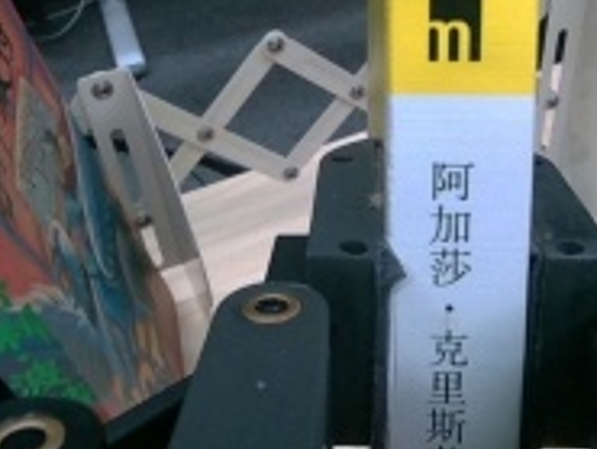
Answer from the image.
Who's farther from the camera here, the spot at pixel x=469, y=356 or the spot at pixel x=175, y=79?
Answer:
The spot at pixel x=175, y=79
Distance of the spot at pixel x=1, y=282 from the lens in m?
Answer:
Approx. 0.160 m
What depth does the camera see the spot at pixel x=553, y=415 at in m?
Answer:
Approx. 0.083 m
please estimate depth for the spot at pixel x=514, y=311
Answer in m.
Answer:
Approx. 0.078 m
